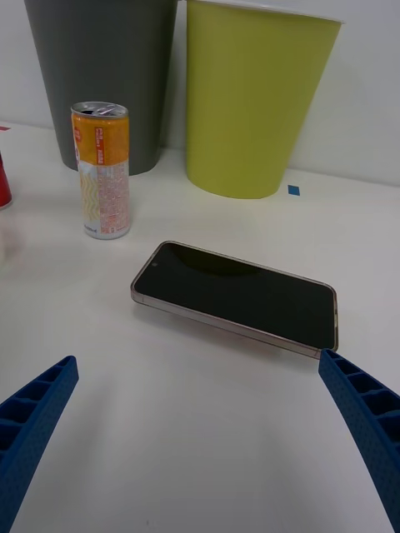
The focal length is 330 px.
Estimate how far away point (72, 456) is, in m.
0.193
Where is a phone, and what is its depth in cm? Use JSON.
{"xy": [237, 293], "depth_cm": 26.7}
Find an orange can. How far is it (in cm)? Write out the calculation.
Pixel: (102, 171)
Edges: (99, 101), (102, 239)
Span in pixels = √((102 − 99)² + (239 − 101)²) = 138 px
True span ≈ 13.9 cm
Distance = focal length × true span ÷ span in pixels = 330 × 13.9 ÷ 138 = 33.2 cm
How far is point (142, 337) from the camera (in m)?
0.268
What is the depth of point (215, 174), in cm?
47.7
